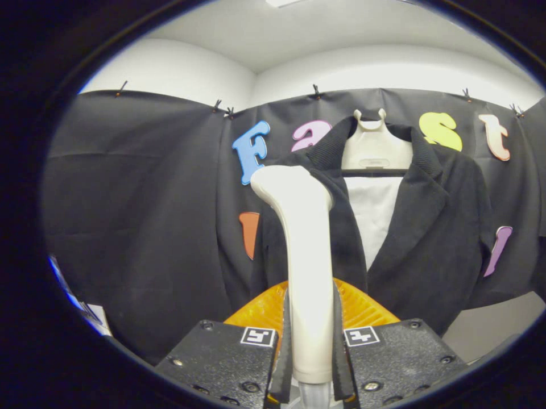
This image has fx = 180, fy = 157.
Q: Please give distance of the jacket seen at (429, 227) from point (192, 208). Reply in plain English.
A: The Euclidean distance from the jacket seen at (429, 227) to point (192, 208) measures 90.8 centimetres.
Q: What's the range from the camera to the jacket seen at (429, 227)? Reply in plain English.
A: The z-distance from the camera to the jacket seen at (429, 227) is 16.3 centimetres.
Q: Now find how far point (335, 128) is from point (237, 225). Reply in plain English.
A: In the real scene, point (237, 225) and point (335, 128) are separated by 78.7 centimetres, point to point.
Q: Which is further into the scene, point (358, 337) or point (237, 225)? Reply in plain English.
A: When point (358, 337) and point (237, 225) are compared by camera distance, the farther is point (237, 225).
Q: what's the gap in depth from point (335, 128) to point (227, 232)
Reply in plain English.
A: Relative to the camera, point (227, 232) is deeper than point (335, 128) by 66.8 centimetres.
